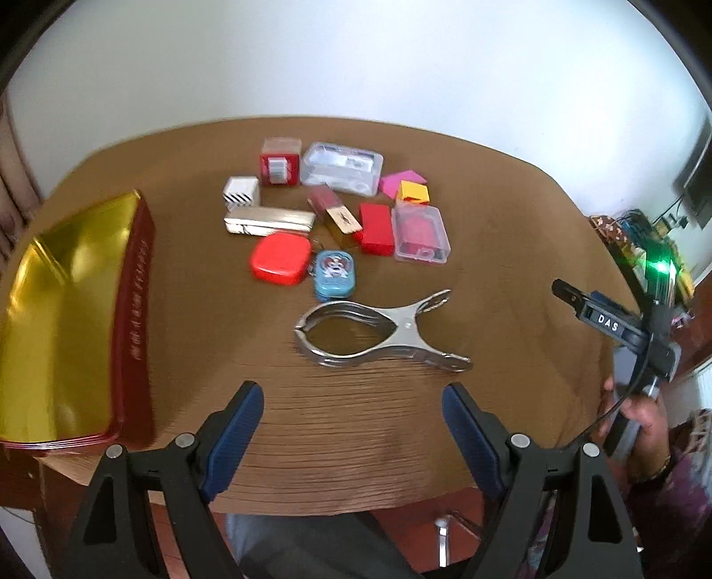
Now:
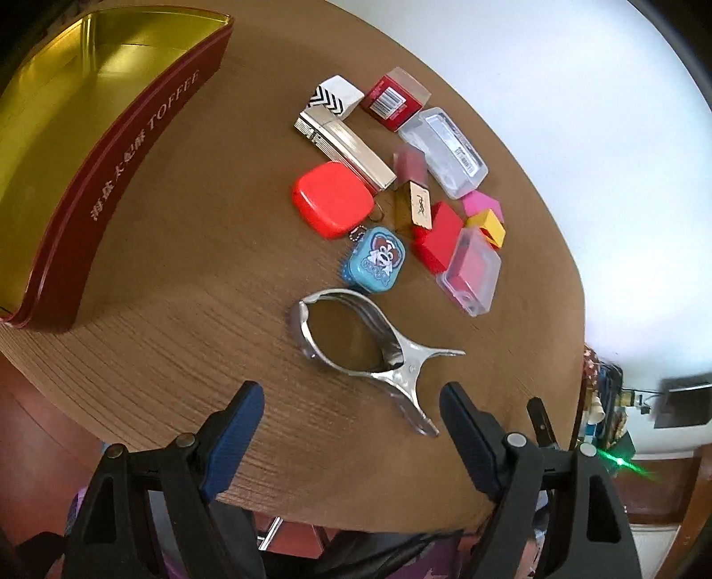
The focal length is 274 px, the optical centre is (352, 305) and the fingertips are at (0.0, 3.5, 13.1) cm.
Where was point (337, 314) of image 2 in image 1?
[333, 326]
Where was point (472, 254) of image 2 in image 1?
[411, 221]
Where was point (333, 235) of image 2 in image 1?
[296, 279]
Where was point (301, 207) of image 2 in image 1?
[265, 277]
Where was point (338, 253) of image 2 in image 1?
[309, 288]
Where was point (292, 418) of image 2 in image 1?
[343, 415]
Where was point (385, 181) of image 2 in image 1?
[308, 223]
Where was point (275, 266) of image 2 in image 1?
[271, 322]
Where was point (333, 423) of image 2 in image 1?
[378, 402]
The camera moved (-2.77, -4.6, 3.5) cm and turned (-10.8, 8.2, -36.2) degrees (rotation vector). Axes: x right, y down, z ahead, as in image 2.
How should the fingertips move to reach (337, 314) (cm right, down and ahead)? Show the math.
In image 1: (333, 326)
Lens distortion: small
With the camera's turn undone = (333, 326) rotated by (10.8, -8.2, 36.2) degrees = (302, 249)
Parallax in y = 249 − 314 = -65 px
Pixels from centre = 249 − 305 = -56 px
Depth = (focal length × move down − pixels from centre × move ahead) ÷ parallax = (274 × (-4.6) − (-56) × 3.5) ÷ (-65) = (-1260.4 − (-196)) ÷ (-65) = -1064.4 ÷ (-65) = 16.4 cm
Right of the camera = (x − centre x) × depth ÷ focal length = (337 − 352) × 16.4 ÷ 274 = -0.9 cm
Down from the camera = (y − centre y) × depth ÷ focal length = (314 − 305) × 16.4 ÷ 274 = 0.5 cm
From the fingertips = (right, down, depth) − fingertips = (-0.9, 0.5, 16.4) − (0.0, 3.5, 13.1) = (-0.9, -3.0, 3.3) cm
Between the fingers? no
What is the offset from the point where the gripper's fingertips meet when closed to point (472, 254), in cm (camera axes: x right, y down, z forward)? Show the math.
In image 1: (411, 221)
Lens distortion: small
With the camera's turn undone = (411, 221) rotated by (10.8, -8.2, 36.2) degrees = (431, 210)
Parallax in y = 210 − 254 = -44 px
Pixels from centre = 210 − 305 = -95 px
Depth = (focal length × move down − pixels from centre × move ahead) ÷ parallax = (274 × (-4.6) − (-95) × 3.5) ÷ (-44) = (-1260.4 − (-332.5)) ÷ (-44) = -927.9 ÷ (-44) = 21.1 cm
Right of the camera ≈ 10.0 cm
Down from the camera ≈ -4.2 cm
From the fingertips = (right, down, depth) − fingertips = (10.0, -4.2, 21.1) − (0.0, 3.5, 13.1) = (10.0, -7.7, 8.0) cm
Between the fingers? no
